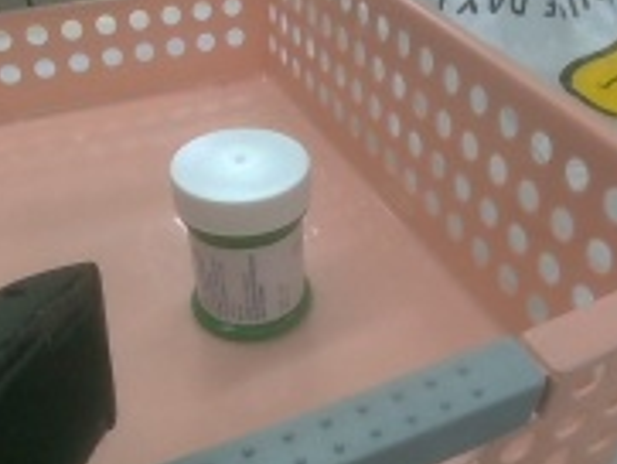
Can you estimate how far the surface at column 199, row 69 is from the surface at column 277, row 155? Answer: approx. 6.6 in
Can you estimate how far the surface at column 110, row 87 is from the surface at column 369, row 203? Answer: approx. 5.8 in
Can you estimate how far the surface at column 52, row 400 is from the surface at column 52, row 261? Answer: approx. 7.9 in
the surface at column 52, row 261 vs the surface at column 110, row 87, which is further away Answer: the surface at column 110, row 87
